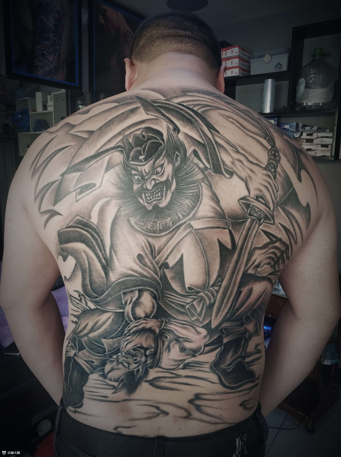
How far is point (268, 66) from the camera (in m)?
2.06
